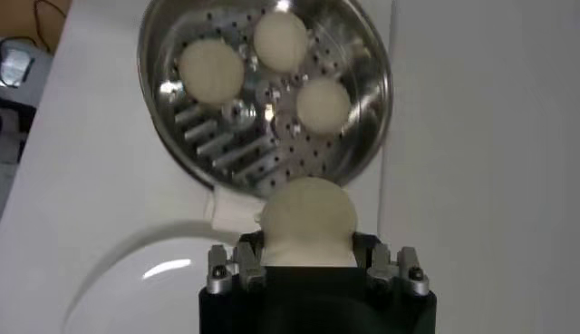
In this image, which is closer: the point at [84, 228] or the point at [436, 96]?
point at [84, 228]
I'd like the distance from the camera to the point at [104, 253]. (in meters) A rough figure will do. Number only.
0.44
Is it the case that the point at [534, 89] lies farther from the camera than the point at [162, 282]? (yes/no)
yes
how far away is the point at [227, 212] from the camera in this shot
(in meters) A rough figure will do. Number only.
0.32
